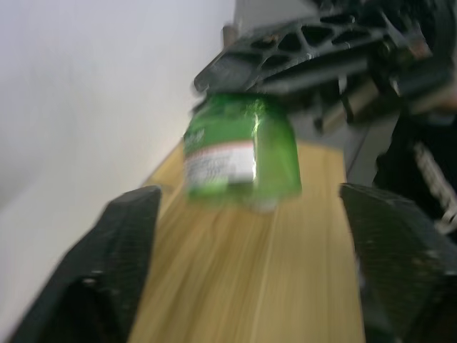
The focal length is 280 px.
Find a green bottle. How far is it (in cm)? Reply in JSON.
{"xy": [240, 146], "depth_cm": 9.0}
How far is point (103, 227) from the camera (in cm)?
7.0
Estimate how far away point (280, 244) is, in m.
0.34
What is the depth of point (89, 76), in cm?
26.4
